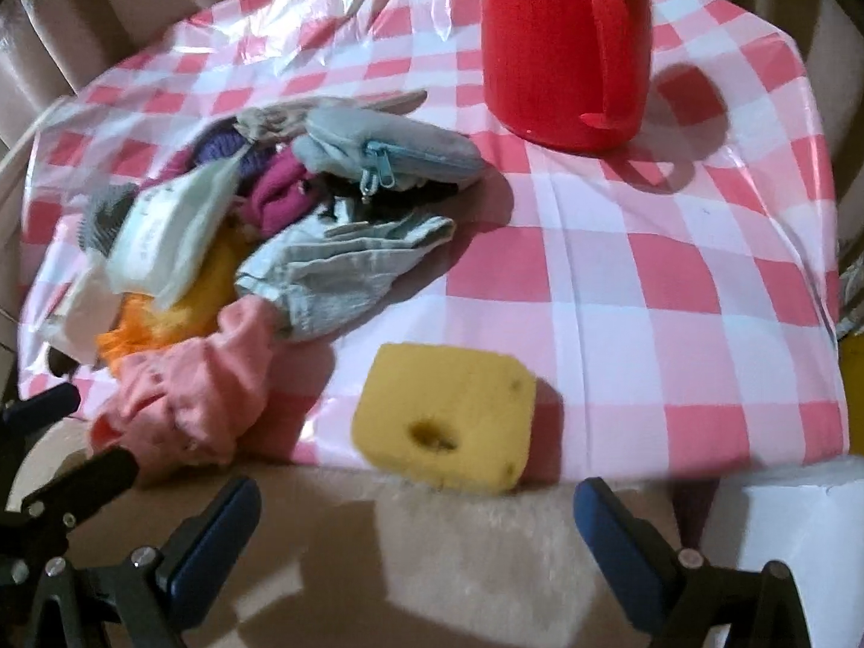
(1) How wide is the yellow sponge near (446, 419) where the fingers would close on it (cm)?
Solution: About 6.7 centimetres.
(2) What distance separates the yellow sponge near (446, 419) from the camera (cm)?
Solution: Depth: 13.5 centimetres.
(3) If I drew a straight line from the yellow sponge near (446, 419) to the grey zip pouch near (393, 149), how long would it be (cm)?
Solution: It's about 12.3 centimetres.
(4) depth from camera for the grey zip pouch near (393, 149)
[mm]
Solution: It's roughly 150 millimetres from the lens.
